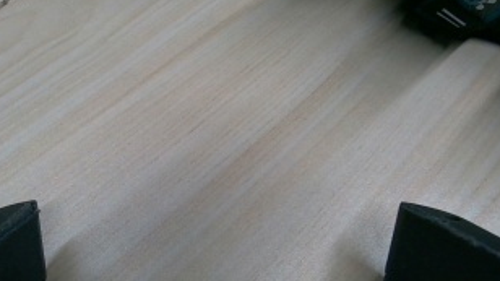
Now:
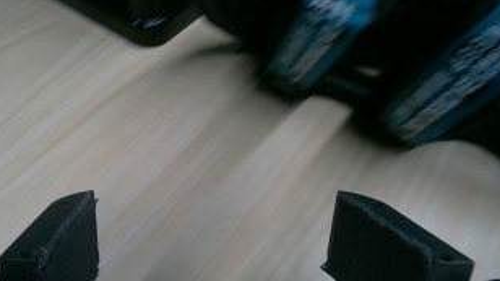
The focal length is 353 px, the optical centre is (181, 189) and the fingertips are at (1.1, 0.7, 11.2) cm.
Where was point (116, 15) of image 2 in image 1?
out of view
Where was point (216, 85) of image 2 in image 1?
[354, 16]
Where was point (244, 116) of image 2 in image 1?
[389, 54]
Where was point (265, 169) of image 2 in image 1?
[417, 117]
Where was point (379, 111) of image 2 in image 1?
out of view
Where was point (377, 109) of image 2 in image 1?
out of view
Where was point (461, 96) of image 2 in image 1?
out of view
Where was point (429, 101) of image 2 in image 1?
out of view
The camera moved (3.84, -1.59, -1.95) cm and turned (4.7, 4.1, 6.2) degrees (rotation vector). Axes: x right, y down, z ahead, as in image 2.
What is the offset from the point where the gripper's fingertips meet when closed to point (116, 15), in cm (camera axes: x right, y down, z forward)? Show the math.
Match in image 1: out of view, so can't triangulate
Depth by eye: about 19.6 cm
Right of the camera = (x - centre x) * depth / focal length = (116 - 181) * 19.6 / 353 = -3.6 cm
Down from the camera = (y - centre y) * depth / focal length = (15 - 189) * 19.6 / 353 = -9.7 cm
From the fingertips = (right, down, depth) - fingertips = (-3.6, -9.7, 19.6) - (1.1, 0.7, 11.2) = (-4.7, -10.4, 8.4) cm
If I closed now, would that point be between the fingertips? no
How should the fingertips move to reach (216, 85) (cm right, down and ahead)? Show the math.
Match in image 1: (354, 16)
Lens distortion: small
Corrected for the turn = (354, 16) rotated by (-4.7, -4.1, -6.2) degrees = (301, 40)
Parallax in x = 301 - 216 = 85 px
Pixels from centre = 301 - 181 = 120 px
Depth = (focal length * move right - pixels from centre * move ahead) / parallax = (353 * 3.84 - 120 * (-1.95)) / 85 = (1355.52 - (-234)) / 85 = 1589.52 / 85 = 18.7 cm
Right of the camera = (x - centre x) * depth / focal length = (216 - 181) * 18.7 / 353 = 1.9 cm
Down from the camera = (y - centre y) * depth / focal length = (85 - 189) * 18.7 / 353 = -5.5 cm
From the fingertips = (right, down, depth) - fingertips = (1.9, -5.5, 18.7) - (1.1, 0.7, 11.2) = (0.8, -6.2, 7.5) cm
If I closed now, would that point be between the fingertips? no
